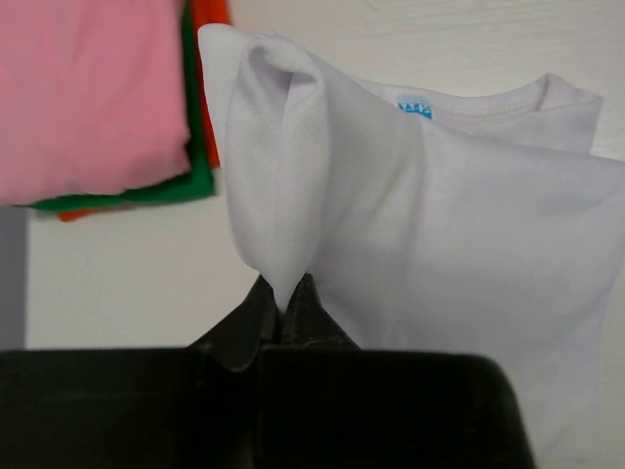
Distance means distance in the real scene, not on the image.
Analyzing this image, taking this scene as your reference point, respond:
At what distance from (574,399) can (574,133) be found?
0.499 ft

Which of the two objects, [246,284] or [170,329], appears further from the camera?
[170,329]

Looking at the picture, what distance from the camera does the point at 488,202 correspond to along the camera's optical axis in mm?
221

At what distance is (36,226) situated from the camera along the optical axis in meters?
0.378

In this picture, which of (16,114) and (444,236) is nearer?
(444,236)

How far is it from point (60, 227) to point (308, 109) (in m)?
0.344

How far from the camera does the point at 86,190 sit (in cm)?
28.6

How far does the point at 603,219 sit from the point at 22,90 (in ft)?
1.269

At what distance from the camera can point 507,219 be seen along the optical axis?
8.71 inches

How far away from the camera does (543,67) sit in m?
0.239

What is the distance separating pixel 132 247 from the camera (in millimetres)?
340

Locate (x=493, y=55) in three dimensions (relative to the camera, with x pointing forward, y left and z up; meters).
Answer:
(0.248, -0.112, 0.111)

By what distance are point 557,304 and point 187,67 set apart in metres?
0.277

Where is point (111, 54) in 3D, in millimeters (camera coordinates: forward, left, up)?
(257, 133, 119)

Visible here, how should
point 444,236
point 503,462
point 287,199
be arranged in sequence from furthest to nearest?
1. point 444,236
2. point 287,199
3. point 503,462

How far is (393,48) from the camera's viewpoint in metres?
0.268

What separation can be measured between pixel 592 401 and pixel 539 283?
75 millimetres

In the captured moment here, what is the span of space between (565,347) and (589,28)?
7.22 inches

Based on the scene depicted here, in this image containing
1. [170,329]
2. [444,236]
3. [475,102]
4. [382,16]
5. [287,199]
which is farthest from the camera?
[170,329]

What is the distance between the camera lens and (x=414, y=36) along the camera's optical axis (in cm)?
26.3

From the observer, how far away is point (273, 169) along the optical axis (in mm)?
124

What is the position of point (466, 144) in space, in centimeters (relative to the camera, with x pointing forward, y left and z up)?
(22.2, -8.6, 5.0)
